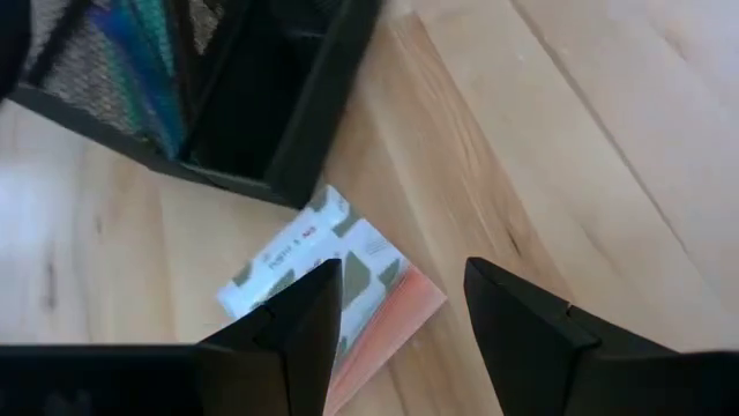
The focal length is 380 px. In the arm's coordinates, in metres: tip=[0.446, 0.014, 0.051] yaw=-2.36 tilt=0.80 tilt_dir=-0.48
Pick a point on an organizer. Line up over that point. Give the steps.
Organizer: at (201, 84)
Where the gripper would land: (433, 304)
Error right in the image ≈ -0.096 m
Error up in the image ≈ 0.098 m
Image right, in the arm's axes = (cos(yaw), sin(yaw)) = (cos(-2.36), sin(-2.36)) = (-0.710, -0.704)
Image up, in the arm's axes = (-sin(yaw), cos(yaw)) = (0.704, -0.710)
Move = error right · image right + error up · image up = -0.096 · (-0.710, -0.704) + 0.098 · (0.704, -0.710) = (0.137, -0.002) m
Goal = tip + move = (0.446, 0.014) + (0.137, -0.002) = (0.583, 0.012) m
Length of the move = √(0.137² + (-0.002)²) = 0.137 m
Already lined up (within 0.02 m)? 0.137 ≥ 0.02, so no
